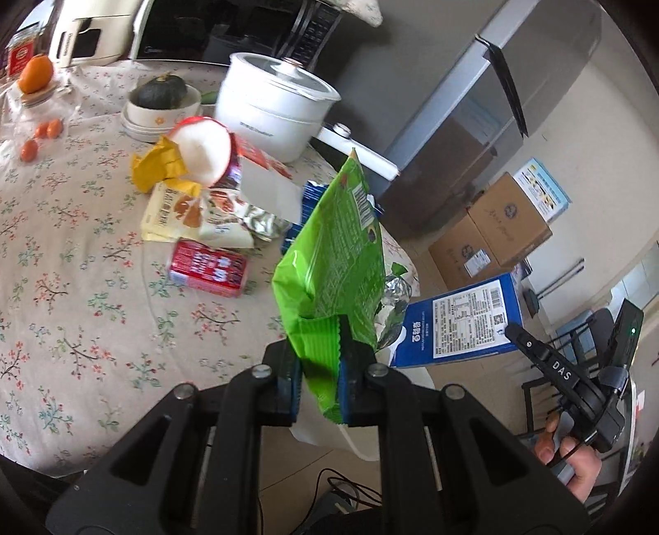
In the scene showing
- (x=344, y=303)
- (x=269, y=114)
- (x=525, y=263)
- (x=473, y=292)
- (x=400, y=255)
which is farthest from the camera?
(x=525, y=263)

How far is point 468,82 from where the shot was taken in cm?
39.5

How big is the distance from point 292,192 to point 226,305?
7.47 inches

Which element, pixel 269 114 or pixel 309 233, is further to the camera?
pixel 269 114

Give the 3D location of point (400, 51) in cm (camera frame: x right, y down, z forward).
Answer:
(22.5, -57.2, 49.7)

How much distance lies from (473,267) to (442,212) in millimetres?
314

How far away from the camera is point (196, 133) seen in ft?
1.03

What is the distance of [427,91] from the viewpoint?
1.586 ft

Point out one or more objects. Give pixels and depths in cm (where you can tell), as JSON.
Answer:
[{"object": "dark squash", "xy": [159, 103], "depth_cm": 31.6}, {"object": "green snack bag", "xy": [334, 255], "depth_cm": 10.7}, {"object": "long handle", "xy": [362, 155]}, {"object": "red-and-white cup", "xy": [214, 150], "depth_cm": 32.3}, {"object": "red can", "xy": [208, 268], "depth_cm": 24.6}, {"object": "floral table", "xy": [82, 247]}]

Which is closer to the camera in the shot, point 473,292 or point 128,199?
point 473,292

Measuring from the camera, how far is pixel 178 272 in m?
0.24

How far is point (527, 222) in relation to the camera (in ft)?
2.65

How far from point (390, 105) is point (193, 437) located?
736 mm

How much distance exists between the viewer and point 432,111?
0.49 meters

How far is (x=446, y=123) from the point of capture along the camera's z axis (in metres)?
0.49

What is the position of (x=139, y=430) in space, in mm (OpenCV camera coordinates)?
(-50, 48, 45)

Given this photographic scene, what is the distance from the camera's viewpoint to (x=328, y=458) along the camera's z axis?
475 millimetres

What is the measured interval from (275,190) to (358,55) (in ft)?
2.08
